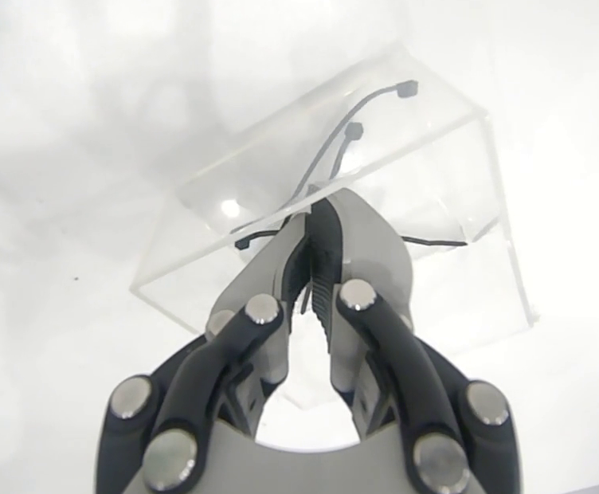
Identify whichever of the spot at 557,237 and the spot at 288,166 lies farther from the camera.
The spot at 557,237.

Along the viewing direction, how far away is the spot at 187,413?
2.7 in.

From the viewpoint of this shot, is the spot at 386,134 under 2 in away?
No.

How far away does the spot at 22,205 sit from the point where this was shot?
4.8 in.

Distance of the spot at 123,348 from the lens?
7.3 in.

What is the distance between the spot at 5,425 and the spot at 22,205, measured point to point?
6.7 in.

